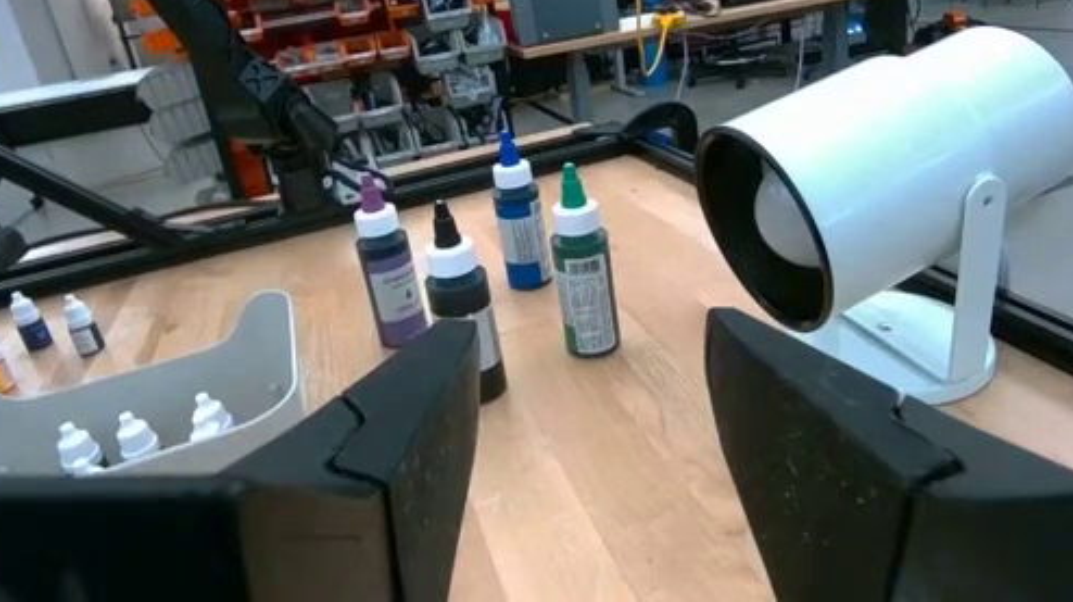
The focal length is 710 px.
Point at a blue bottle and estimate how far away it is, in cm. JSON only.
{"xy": [515, 190], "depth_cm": 51.2}
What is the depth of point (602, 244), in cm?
41.4
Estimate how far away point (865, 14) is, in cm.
333.6
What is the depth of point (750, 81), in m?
3.64
